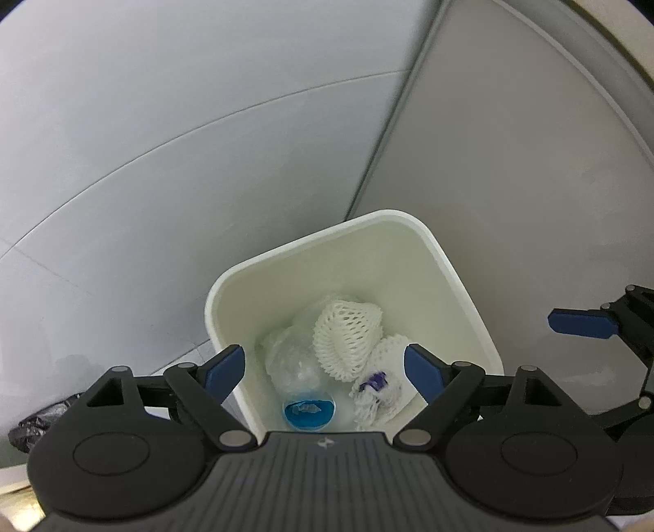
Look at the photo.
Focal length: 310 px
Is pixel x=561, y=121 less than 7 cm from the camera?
No

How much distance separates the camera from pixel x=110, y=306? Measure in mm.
279 mm

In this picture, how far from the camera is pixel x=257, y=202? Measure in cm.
30 cm

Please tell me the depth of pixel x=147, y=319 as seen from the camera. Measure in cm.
36 cm

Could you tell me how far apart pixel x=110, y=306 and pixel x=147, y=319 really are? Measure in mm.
89 mm

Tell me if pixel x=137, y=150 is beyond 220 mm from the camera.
No

